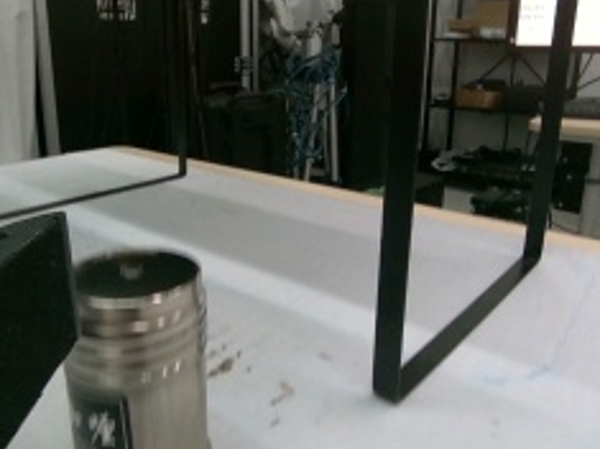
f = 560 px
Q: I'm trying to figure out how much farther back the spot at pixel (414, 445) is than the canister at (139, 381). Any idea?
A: 2.4 in
